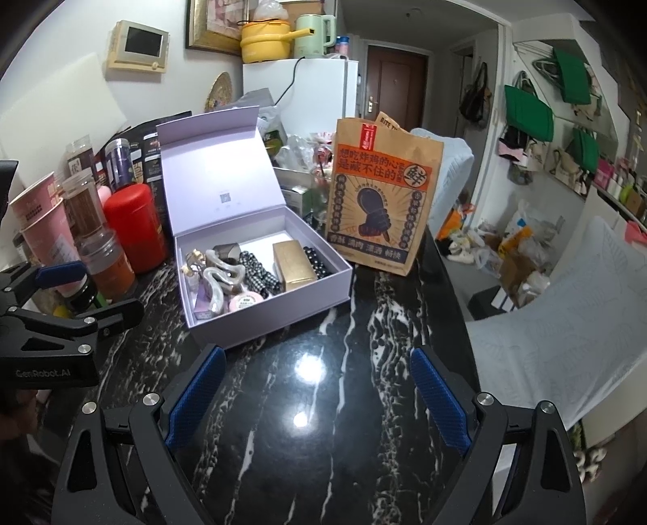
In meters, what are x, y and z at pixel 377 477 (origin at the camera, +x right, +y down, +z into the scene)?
(0.058, 0.199, 0.181)

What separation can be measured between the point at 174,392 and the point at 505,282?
76.26 inches

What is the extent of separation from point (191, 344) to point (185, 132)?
420 millimetres

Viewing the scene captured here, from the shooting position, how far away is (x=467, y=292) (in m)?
1.432

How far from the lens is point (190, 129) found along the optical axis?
40.3 centimetres

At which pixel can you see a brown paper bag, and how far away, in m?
(382, 194), 0.343 m

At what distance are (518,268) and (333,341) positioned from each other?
1.676 meters

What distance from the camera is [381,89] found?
2860mm

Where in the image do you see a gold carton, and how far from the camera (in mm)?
(293,265), 359 mm

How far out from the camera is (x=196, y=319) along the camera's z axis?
31.7cm

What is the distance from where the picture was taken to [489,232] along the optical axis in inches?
69.15

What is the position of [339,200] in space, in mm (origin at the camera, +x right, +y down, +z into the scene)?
(32, -117, 373)

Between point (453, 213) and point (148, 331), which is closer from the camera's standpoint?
point (148, 331)

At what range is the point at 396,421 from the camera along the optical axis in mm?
228

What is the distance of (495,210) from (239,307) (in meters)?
2.175

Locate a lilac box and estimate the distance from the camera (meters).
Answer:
(283,311), 0.307 meters

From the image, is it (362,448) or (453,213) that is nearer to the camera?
(362,448)

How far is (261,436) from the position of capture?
0.214 meters

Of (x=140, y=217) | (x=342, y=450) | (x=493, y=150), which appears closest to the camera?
(x=342, y=450)

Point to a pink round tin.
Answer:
(244,302)

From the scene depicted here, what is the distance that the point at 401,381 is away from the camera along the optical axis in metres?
0.266
